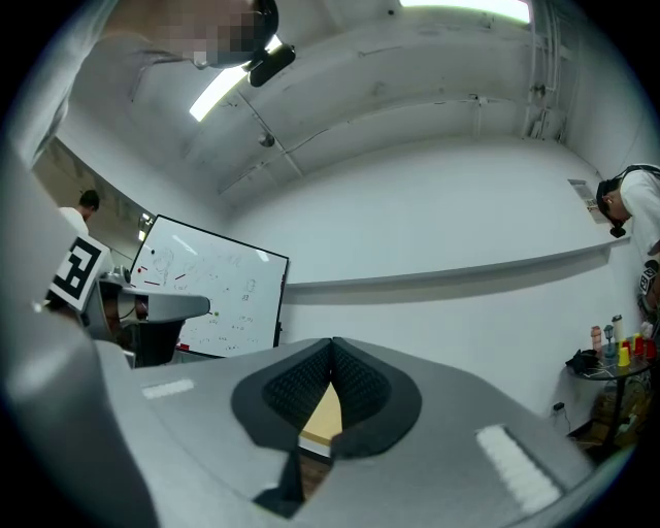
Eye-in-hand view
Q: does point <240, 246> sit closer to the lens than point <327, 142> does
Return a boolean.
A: True
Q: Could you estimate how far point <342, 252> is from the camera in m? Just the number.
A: 1.180
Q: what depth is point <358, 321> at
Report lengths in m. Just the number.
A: 1.064
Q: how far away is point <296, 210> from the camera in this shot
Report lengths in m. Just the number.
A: 1.692
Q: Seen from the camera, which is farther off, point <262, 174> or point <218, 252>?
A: point <262, 174>
